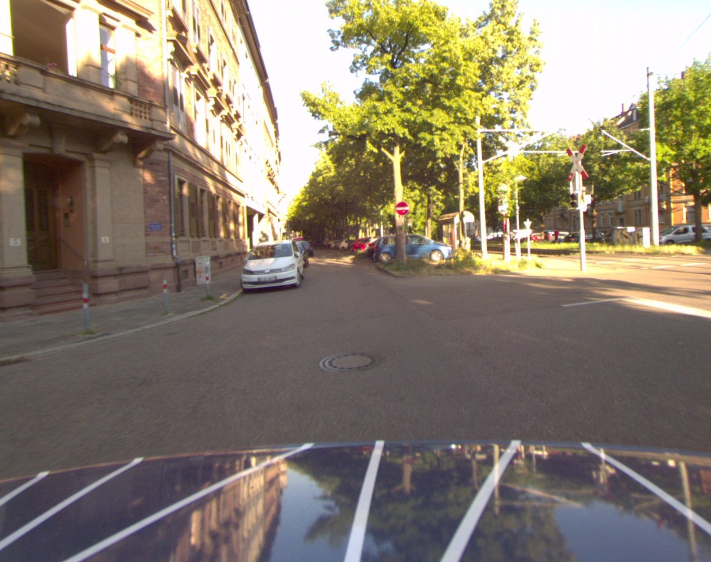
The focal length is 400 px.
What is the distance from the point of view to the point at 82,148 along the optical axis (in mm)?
10546

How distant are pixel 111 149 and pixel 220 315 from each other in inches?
206

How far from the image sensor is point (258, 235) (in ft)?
110

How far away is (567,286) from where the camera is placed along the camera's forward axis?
11.3 meters

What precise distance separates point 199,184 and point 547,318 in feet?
46.5

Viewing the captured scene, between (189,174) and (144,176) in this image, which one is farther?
(189,174)

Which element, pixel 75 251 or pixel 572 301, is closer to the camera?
pixel 572 301

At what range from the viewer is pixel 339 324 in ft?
25.0

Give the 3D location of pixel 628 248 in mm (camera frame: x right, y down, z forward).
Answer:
(16068, -1862, 22515)

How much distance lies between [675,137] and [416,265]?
21.9m

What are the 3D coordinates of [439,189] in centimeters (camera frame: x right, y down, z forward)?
(622, -664, 2840)

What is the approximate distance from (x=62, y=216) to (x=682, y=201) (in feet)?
198

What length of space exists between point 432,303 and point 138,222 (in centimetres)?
883

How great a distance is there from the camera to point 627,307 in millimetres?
7753

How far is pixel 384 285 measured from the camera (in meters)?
13.7

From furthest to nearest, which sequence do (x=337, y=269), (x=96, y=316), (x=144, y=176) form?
(x=337, y=269) > (x=144, y=176) > (x=96, y=316)

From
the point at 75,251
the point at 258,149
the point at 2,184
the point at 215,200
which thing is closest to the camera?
the point at 2,184

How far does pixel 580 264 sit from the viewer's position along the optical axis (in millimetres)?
17490

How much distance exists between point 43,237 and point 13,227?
2110mm

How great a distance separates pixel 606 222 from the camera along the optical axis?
201ft

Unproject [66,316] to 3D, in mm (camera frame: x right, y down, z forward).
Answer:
(-6986, 807, 10428)

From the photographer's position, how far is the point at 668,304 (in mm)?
8006

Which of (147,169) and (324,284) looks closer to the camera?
(147,169)
